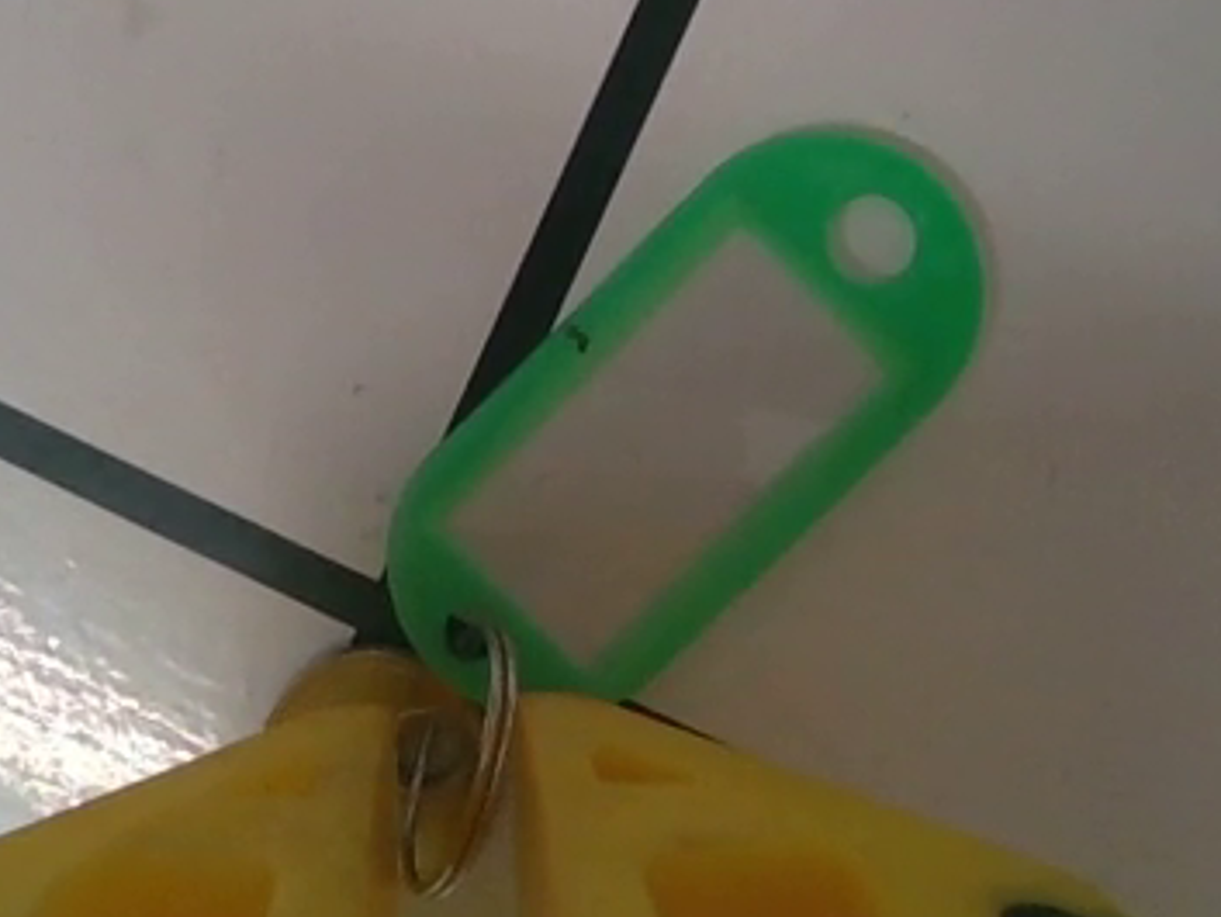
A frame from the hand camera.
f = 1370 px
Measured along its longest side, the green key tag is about 2 in.
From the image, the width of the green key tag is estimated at 1 in.
